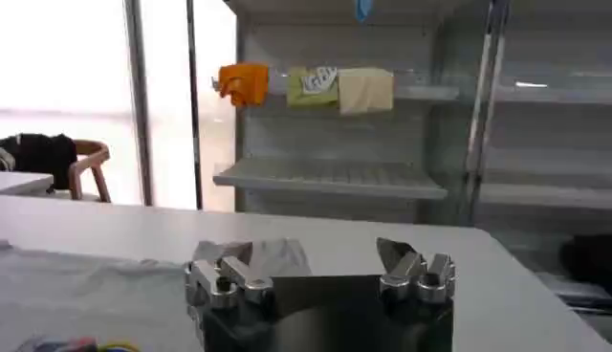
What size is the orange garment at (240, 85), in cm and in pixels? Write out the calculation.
True span ≈ 17.4 cm
Edges: (220, 85), (267, 85)
Apparent span = 267 - 220 = 47 px
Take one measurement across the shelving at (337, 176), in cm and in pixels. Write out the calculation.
True span ≈ 85.3 cm
Edges: (227, 169), (434, 183)
Apparent span = √((434 - 227)² + (183 - 169)²) = 207 px
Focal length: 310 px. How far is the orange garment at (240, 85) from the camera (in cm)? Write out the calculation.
Depth = focal length · true span / apparent span = 310 · 17.4 / 47 = 114.8 cm
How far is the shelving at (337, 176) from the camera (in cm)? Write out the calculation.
Depth = focal length · true span / apparent span = 310 · 85.3 / 207 = 127.7 cm
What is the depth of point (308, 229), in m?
0.616
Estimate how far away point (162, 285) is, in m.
0.412
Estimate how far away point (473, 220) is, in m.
1.068
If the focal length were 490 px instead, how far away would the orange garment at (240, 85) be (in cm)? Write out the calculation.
Depth = focal length · true span / apparent span = 490 · 17.4 / 47 = 181.4 cm
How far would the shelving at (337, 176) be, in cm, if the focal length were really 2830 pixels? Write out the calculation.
Depth = focal length · true span / apparent span = 2830 · 85.3 / 207 = 1166.2 cm
